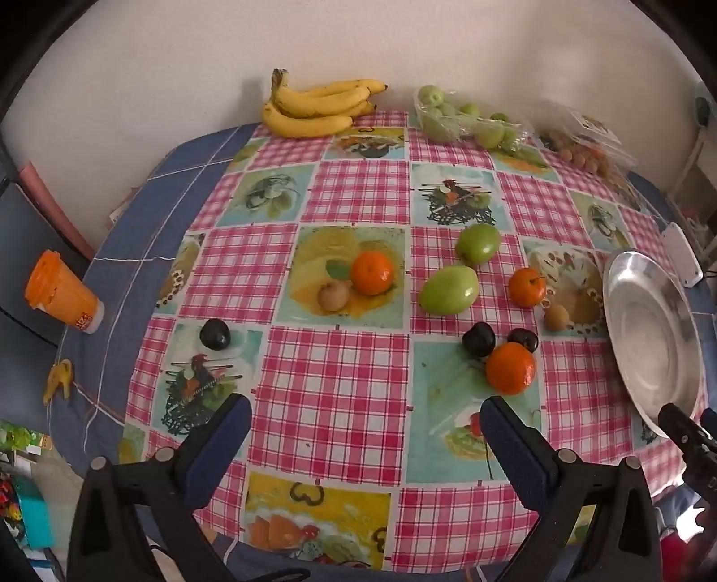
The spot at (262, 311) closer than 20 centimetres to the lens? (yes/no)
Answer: No
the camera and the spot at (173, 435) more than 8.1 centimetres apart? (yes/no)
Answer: Yes
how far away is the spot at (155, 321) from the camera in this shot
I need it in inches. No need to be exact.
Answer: Around 10 inches
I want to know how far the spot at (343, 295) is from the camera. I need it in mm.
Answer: Around 228 millimetres
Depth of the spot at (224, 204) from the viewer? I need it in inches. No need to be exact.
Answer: Around 13 inches
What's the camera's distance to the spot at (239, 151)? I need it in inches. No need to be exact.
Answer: Around 15 inches
